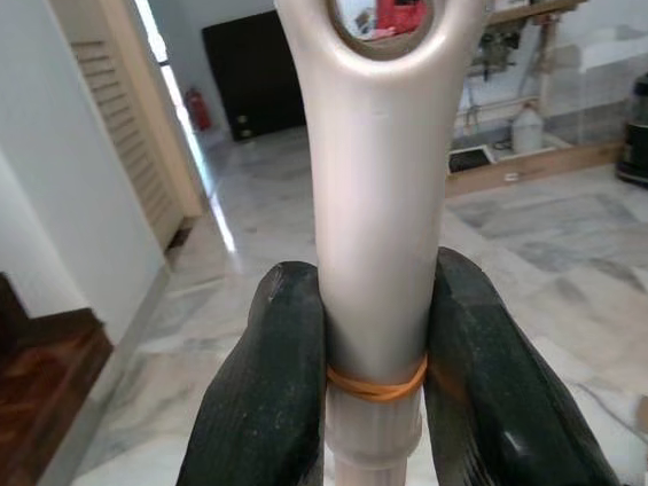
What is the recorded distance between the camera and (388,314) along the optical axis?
77 mm

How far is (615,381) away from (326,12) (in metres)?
1.133

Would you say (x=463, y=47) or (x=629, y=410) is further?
(x=629, y=410)

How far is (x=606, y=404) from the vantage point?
921 mm

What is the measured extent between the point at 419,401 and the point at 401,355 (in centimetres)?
1.8

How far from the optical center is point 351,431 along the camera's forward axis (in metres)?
0.092

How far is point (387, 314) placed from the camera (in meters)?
0.077

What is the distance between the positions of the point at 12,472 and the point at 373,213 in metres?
1.118

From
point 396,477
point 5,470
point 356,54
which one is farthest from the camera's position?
point 5,470

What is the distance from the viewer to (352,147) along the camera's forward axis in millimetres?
66

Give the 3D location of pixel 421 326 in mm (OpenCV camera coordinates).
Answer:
(17, 15, 81)

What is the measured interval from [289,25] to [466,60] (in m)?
0.025

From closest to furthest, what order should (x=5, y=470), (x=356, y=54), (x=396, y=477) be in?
(x=356, y=54) < (x=396, y=477) < (x=5, y=470)

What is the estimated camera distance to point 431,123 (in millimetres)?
65

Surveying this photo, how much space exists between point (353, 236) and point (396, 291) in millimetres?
12

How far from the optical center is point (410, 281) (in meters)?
0.075

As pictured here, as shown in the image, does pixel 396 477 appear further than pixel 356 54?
Yes

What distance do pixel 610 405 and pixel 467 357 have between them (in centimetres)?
106.4

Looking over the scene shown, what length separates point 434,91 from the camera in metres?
0.062

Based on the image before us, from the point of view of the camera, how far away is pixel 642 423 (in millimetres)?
871

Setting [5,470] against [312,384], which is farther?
[5,470]

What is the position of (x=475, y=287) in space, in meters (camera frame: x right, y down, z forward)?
(0.027, 0.008, 0.081)

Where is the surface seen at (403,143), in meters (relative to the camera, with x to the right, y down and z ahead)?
(0.011, -0.014, 0.064)
